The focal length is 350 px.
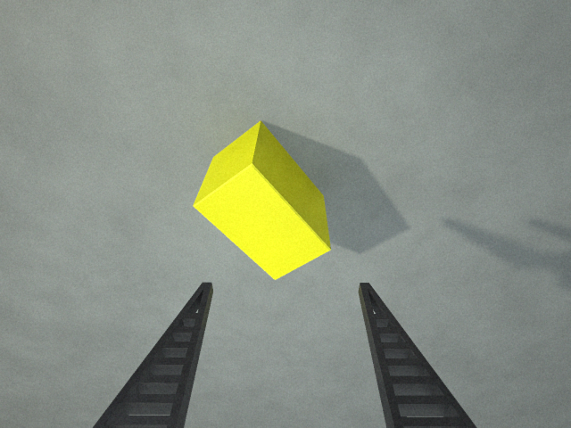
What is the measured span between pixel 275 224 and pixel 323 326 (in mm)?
231

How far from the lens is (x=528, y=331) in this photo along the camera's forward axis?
1.367ft

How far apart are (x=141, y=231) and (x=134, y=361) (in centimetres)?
23.5

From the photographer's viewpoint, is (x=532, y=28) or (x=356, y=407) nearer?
(x=532, y=28)

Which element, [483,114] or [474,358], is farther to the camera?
[474,358]

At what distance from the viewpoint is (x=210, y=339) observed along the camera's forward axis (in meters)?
0.437

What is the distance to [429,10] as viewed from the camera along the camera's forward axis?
0.225 meters

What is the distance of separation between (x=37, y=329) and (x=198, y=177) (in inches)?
12.60

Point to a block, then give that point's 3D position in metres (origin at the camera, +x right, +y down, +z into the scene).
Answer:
(265, 203), at (-0.013, -0.007, 0.225)

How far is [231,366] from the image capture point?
0.471 m

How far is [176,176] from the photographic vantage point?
301 millimetres

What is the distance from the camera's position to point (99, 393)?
520 mm

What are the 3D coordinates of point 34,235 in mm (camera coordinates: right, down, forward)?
(-249, 22, 342)

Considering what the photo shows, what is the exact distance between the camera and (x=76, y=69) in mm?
250

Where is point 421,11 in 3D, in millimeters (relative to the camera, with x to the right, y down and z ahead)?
(89, -133, 226)

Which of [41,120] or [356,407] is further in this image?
[356,407]

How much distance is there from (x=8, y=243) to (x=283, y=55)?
1.083ft

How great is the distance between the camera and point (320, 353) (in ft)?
1.478
